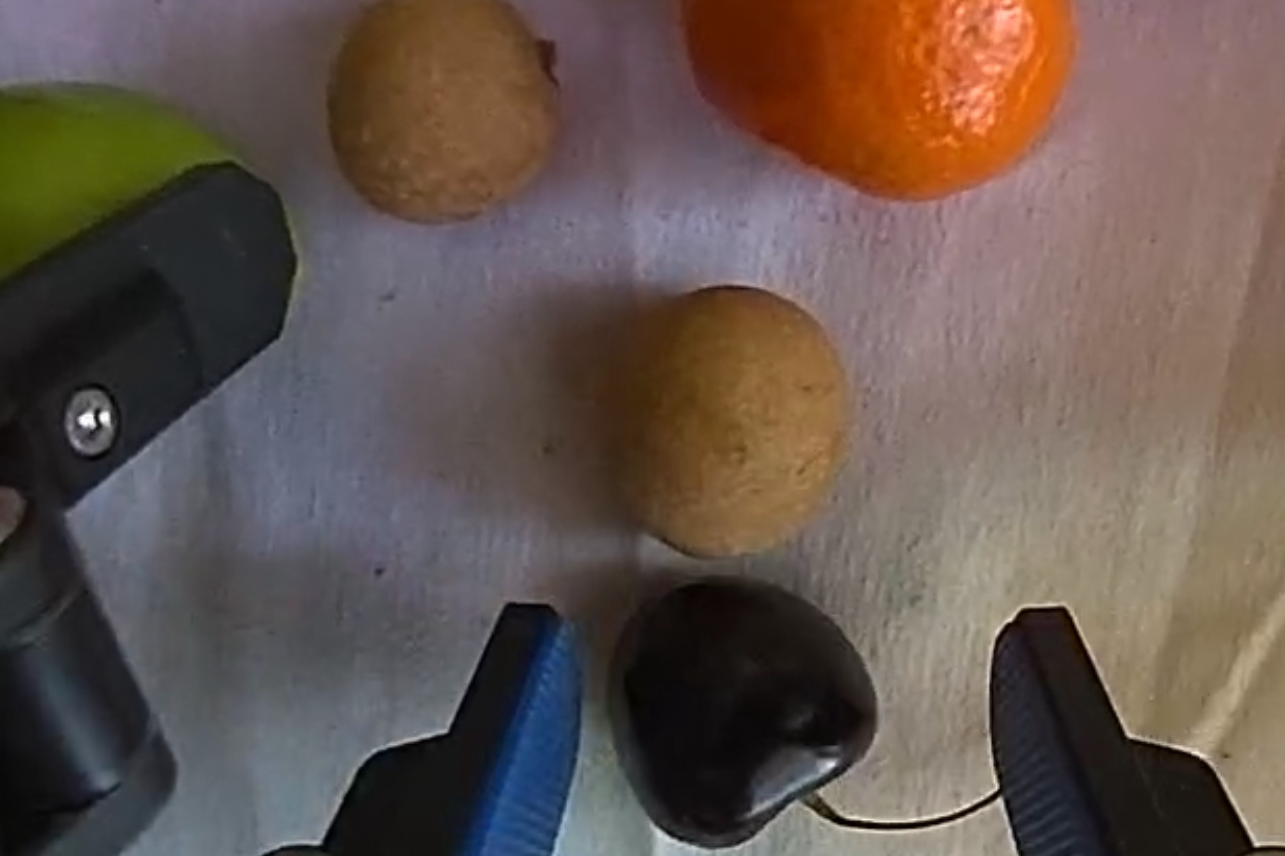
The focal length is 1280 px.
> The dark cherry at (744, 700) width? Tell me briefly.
Something like 2.6 cm.
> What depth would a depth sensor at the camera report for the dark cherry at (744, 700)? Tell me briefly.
It's roughly 12.0 cm from the lens.
